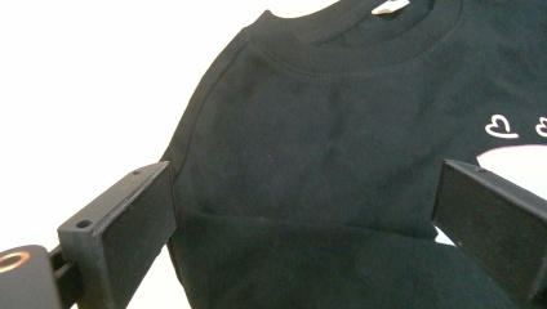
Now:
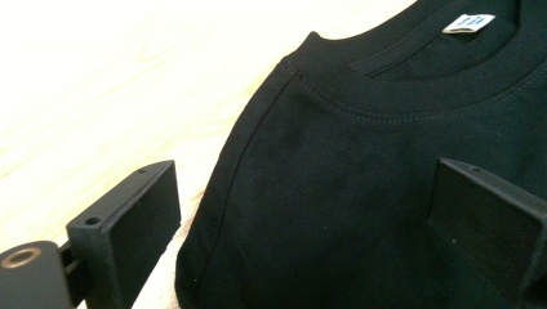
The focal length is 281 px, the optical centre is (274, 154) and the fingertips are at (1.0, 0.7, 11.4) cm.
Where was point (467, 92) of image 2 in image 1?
[386, 57]
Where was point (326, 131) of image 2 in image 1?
[274, 85]
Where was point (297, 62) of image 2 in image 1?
[253, 32]
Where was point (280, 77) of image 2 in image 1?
[239, 42]
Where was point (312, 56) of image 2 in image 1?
[265, 28]
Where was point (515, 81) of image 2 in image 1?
[423, 50]
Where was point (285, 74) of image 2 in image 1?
[243, 40]
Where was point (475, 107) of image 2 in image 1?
[390, 68]
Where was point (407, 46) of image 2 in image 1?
[343, 24]
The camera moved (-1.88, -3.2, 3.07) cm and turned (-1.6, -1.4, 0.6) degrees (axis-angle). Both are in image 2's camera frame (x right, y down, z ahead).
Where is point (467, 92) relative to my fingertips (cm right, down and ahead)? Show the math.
In image 1: (386, 57)
Lens distortion: small
Corrected for the turn = (386, 57) rotated by (1.6, 1.4, -0.6) degrees = (394, 46)
Disparity in x = 394 − 467 = -73 px
Pixels from centre = 394 − 274 = 120 px
Depth = (focal length × move right − pixels from centre × move ahead) / disparity = (281 × (-1.88) − 120 × 3.07) / (-73) = (-528.28 − 368.4) / (-73) = -896.68 / (-73) = 12.3 cm
Right of the camera ≈ 8.6 cm
Down from the camera ≈ -2.8 cm
From the fingertips = (right, down, depth) − fingertips = (8.6, -2.8, 12.3) − (1.0, 0.7, 11.4) = (7.6, -3.5, 0.9) cm
Would closing now pinch that exact spot? no
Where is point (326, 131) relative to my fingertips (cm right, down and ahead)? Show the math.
In image 1: (274, 85)
Lens distortion: small
Corrected for the turn = (274, 85) rotated by (1.6, 1.4, -0.6) degrees = (280, 77)
Disparity in y = 77 − 131 = -54 px
Pixels from centre = 77 − 154 = -77 px
Depth = (focal length × move down − pixels from centre × move ahead) / disparity = (281 × (-3.2) − (-77) × 3.07) / (-54) = (-899.2 − (-236.39)) / (-54) = -662.81 / (-54) = 12.3 cm
Right of the camera = (x − centre x) × depth / focal length = (326 − 274) × 12.3 / 281 = 2.3 cm
Down from the camera = (y − centre y) × depth / focal length = (131 − 154) × 12.3 / 281 = -1.0 cm
From the fingertips = (right, down, depth) − fingertips = (2.3, -1.0, 12.3) − (1.0, 0.7, 11.4) = (1.3, -1.7, 0.9) cm
Would closing now pinch that exact spot? maybe
